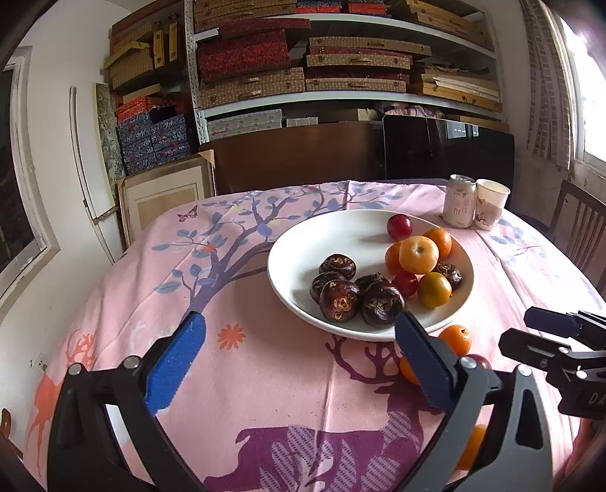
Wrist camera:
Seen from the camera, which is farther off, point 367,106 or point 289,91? point 367,106
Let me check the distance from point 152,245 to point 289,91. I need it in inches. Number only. 38.1
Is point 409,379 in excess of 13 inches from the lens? no
